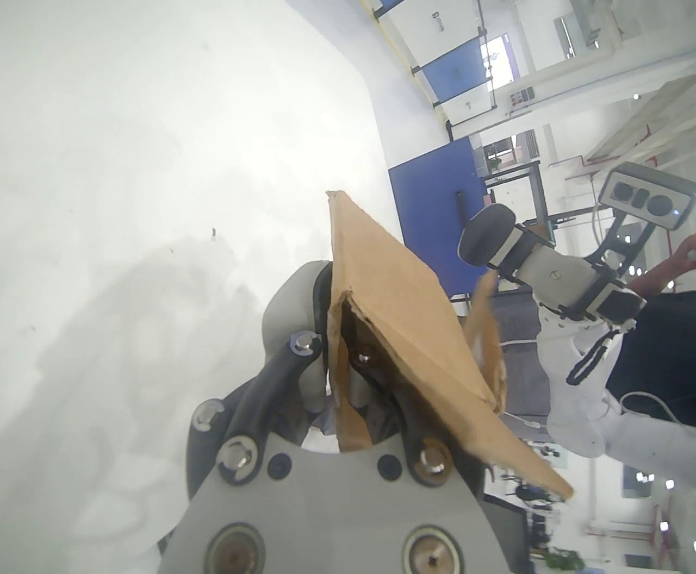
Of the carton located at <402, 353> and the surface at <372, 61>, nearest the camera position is the carton located at <402, 353>.
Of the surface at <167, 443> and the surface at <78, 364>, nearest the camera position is the surface at <78, 364>.
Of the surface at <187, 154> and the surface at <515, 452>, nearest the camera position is the surface at <515, 452>.
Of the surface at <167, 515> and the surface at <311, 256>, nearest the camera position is the surface at <167, 515>.
